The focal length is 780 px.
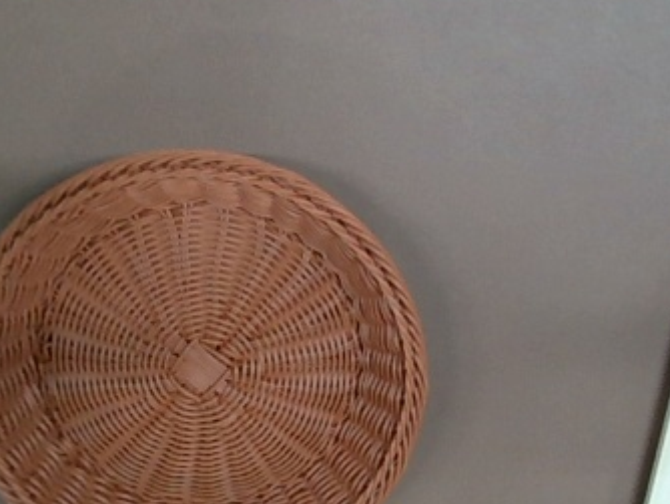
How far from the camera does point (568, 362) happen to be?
563mm

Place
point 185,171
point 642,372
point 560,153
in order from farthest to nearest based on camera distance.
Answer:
point 642,372 > point 560,153 > point 185,171

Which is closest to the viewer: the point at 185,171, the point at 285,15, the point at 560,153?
the point at 185,171

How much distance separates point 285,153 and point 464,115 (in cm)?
11.9

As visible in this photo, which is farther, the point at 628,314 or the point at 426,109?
the point at 628,314

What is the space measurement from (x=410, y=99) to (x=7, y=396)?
32.4cm

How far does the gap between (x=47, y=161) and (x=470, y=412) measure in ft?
1.12

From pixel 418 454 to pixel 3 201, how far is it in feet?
1.11

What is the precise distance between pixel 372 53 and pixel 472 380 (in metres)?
0.24

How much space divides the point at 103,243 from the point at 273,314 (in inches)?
4.72

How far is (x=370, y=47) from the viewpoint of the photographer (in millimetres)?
501

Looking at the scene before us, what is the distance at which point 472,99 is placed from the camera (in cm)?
51.4

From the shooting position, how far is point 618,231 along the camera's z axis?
0.54 meters

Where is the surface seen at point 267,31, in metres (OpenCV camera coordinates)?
(-0.042, -0.137, 0.494)

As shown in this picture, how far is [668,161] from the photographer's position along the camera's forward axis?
1.755 ft

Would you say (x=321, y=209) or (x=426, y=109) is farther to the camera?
(x=426, y=109)

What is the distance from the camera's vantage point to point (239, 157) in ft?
1.50

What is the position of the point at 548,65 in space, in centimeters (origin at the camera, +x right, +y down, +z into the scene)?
(13.8, -12.0, 51.4)

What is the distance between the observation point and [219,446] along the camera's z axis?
0.54 metres

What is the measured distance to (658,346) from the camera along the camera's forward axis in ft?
1.86

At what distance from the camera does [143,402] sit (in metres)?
0.53

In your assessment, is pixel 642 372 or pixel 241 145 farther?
pixel 642 372

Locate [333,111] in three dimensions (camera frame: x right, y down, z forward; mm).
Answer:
(-1, -90, 508)
